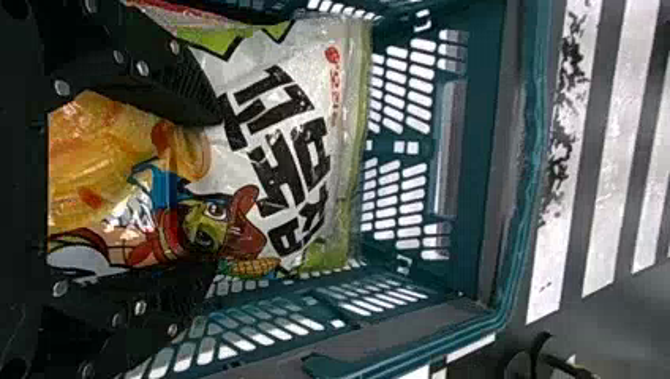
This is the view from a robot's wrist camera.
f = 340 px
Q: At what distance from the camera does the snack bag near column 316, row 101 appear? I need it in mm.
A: About 208 millimetres
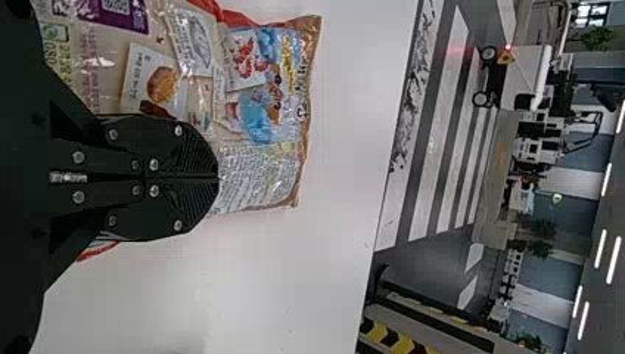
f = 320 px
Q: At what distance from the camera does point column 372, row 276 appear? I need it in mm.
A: About 2421 millimetres
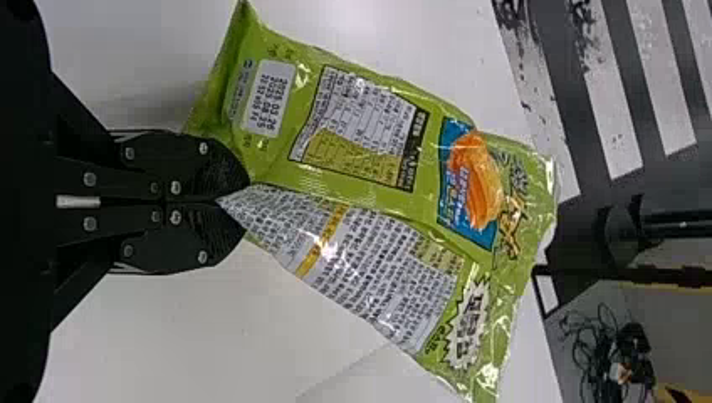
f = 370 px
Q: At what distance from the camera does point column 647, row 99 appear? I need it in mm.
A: About 2344 millimetres
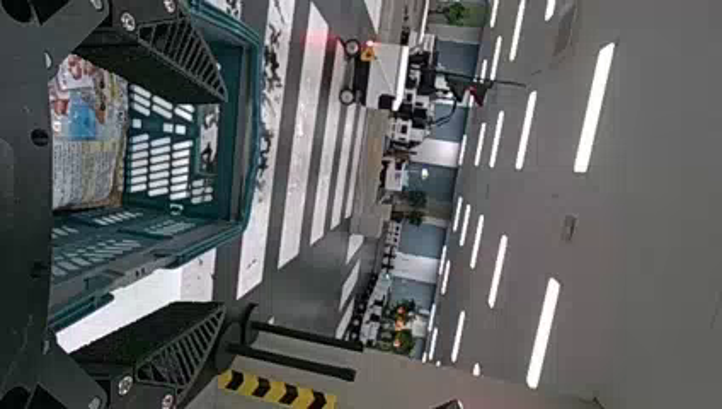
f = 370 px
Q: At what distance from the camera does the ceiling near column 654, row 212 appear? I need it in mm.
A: About 2477 millimetres
